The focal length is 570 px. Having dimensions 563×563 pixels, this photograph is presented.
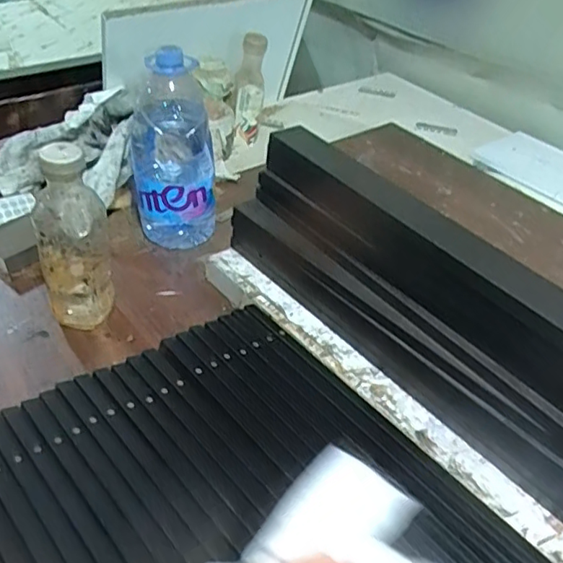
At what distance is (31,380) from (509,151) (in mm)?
866

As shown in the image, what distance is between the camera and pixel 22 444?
485mm

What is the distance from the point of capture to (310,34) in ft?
4.37

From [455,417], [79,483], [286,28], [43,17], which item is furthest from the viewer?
[43,17]

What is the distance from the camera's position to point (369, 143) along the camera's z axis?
1.00 m

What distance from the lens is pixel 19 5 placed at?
1259 millimetres

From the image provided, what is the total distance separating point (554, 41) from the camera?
3.348 feet

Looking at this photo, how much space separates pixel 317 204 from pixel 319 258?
0.06 metres

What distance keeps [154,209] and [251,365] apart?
0.873 feet

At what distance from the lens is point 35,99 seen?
2.837ft

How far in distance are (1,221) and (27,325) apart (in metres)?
0.18

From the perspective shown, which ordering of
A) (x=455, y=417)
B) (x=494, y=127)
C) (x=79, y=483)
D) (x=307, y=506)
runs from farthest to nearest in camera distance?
(x=494, y=127)
(x=455, y=417)
(x=79, y=483)
(x=307, y=506)

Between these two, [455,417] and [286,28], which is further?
[286,28]

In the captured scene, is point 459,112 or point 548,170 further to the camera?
point 459,112

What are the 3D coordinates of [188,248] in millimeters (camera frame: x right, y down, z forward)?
(-125, -44, 766)

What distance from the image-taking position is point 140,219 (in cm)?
76.1

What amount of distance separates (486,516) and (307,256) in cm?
29.0

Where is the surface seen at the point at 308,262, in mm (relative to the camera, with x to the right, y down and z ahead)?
(29, -20, 599)

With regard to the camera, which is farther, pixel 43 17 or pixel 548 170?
pixel 43 17

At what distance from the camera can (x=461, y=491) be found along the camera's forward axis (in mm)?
479

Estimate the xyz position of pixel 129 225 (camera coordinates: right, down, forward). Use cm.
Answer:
(-21.0, -7.7, 78.5)

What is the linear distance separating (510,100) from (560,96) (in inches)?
3.53

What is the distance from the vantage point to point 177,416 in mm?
536
